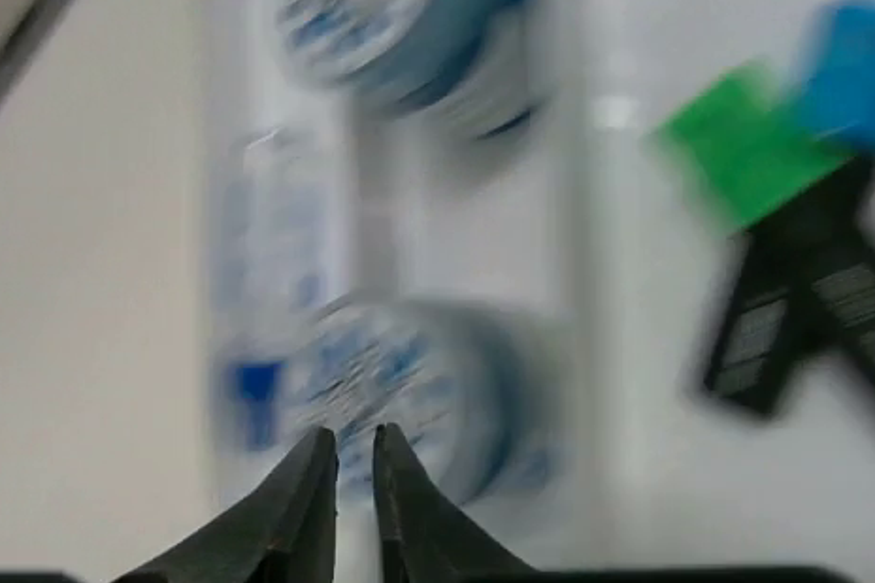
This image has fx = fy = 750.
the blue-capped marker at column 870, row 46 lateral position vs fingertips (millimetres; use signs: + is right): 121
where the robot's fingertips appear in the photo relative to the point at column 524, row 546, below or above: above
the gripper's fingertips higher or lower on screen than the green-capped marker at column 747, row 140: lower
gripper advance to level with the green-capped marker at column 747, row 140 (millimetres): 84
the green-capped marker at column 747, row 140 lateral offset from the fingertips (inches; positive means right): 4.0
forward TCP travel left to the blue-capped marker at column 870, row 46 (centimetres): 8.4
